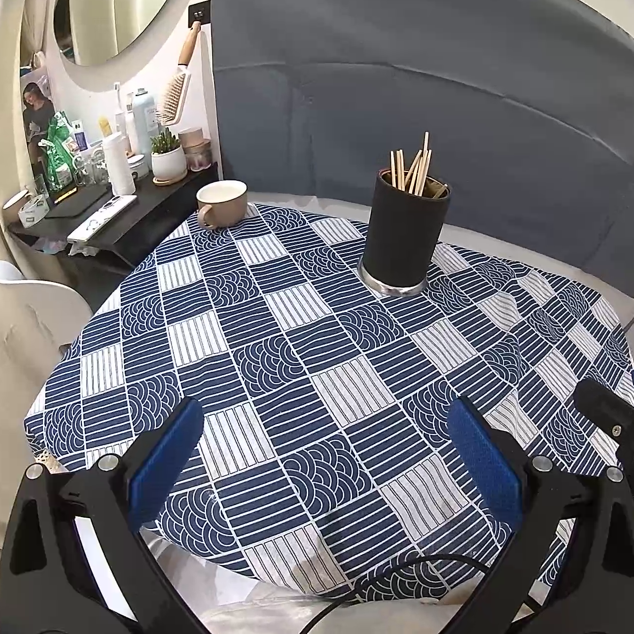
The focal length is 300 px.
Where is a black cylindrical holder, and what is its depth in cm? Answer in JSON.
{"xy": [405, 229], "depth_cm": 37.9}
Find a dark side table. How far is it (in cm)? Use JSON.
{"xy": [127, 224], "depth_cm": 45.6}
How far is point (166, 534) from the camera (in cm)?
21.0
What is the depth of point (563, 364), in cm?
37.1
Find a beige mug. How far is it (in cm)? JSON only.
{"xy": [222, 203], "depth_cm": 50.1}
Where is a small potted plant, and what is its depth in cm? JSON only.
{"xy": [167, 156], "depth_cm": 51.7}
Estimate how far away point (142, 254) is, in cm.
49.4
